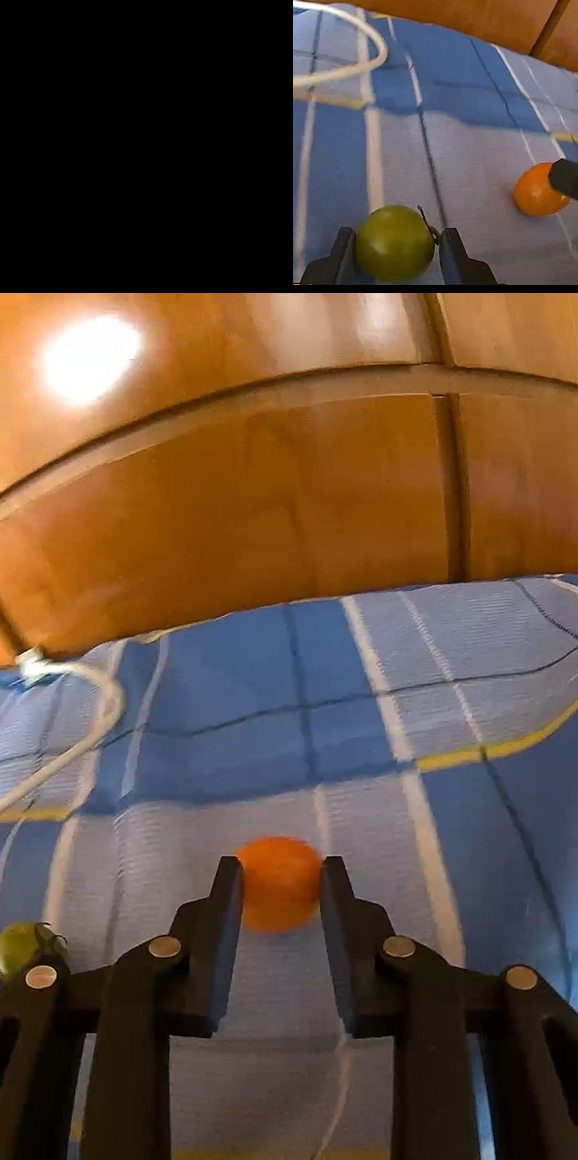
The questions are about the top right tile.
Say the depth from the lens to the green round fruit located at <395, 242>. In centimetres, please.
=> 10.2 cm.
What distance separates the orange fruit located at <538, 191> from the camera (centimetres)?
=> 15.9 cm.
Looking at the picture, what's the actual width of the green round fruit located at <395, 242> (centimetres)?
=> 3.1 cm.
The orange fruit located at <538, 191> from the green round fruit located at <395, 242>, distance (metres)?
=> 0.102 m.
